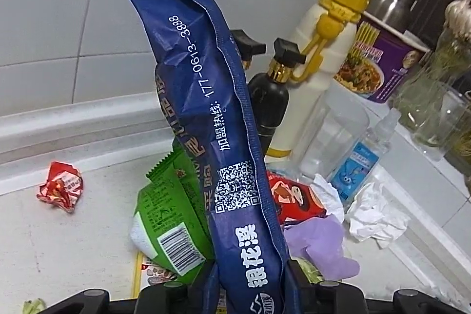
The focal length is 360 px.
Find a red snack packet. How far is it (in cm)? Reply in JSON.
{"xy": [295, 199], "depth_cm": 30.2}
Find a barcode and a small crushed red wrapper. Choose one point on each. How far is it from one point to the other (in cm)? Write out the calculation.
Barcode: at (176, 244), depth ≈ 22.8 cm
Small crushed red wrapper: at (62, 188), depth ≈ 26.9 cm
Offset in the image plane ≈ 11.4 cm
Depth offset = 26.9 − 22.8 = 4.1 cm
Straight-line distance = √(offset in the image plane² + depth offset²) = √(11.4² + 4.1²) = 12.1 cm
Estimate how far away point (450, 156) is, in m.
0.425
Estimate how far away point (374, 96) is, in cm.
45.5
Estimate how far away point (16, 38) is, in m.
0.208
